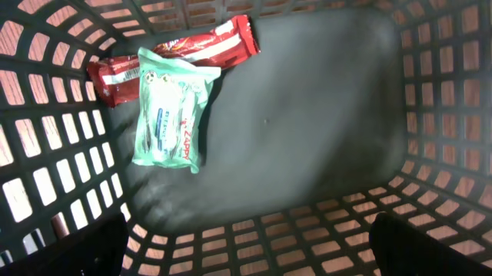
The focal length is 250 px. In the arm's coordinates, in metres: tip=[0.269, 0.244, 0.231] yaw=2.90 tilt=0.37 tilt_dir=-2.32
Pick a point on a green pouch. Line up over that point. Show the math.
Green pouch: at (177, 83)
Going straight down, the gripper lands at: (215, 142)
Error right in the image ≈ -0.038 m
Error up in the image ≈ 0.066 m
Image right, in the arm's axes = (cos(yaw), sin(yaw)) = (cos(2.90), sin(2.90)) = (-0.971, 0.239)
Image up, in the arm's axes = (-sin(yaw), cos(yaw)) = (-0.239, -0.971)
Move = error right × image right + error up × image up = -0.038 × (-0.971, 0.239) + 0.066 × (-0.239, -0.971) = (0.021, -0.073) m
New position = tip + move = (0.269, 0.244) + (0.021, -0.073) = (0.290, 0.171) m
Length of the move = √(0.021² + (-0.073)²) = 0.076 m
Lined up already (within 0.02 m)? 0.076 ≥ 0.02, so no
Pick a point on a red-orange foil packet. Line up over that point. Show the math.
Red-orange foil packet: at (221, 48)
Going straight down, the gripper lands at: (215, 142)
Error right in the image ≈ 0.006 m
Error up in the image ≈ 0.105 m
Image right, in the arm's axes = (cos(yaw), sin(yaw)) = (cos(2.90), sin(2.90)) = (-0.971, 0.239)
Image up, in the arm's axes = (-sin(yaw), cos(yaw)) = (-0.239, -0.971)
Move = error right × image right + error up × image up = 0.006 × (-0.971, 0.239) + 0.105 × (-0.239, -0.971) = (-0.031, -0.101) m
New position = tip + move = (0.269, 0.244) + (-0.031, -0.101) = (0.238, 0.143) m
Length of the move = √((-0.031)² + (-0.101)²) = 0.106 m
Lined up already (within 0.02 m)? 0.106 ≥ 0.02, so no
